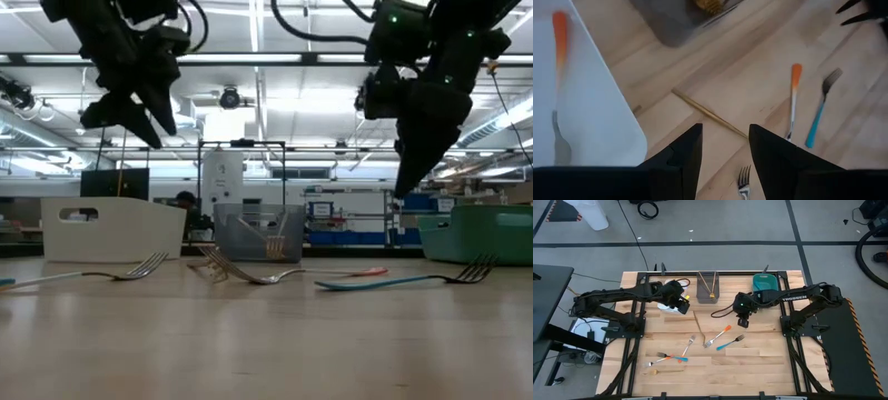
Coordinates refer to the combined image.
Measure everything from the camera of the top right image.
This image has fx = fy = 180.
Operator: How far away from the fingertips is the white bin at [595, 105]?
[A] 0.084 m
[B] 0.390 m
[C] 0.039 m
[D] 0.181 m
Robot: D
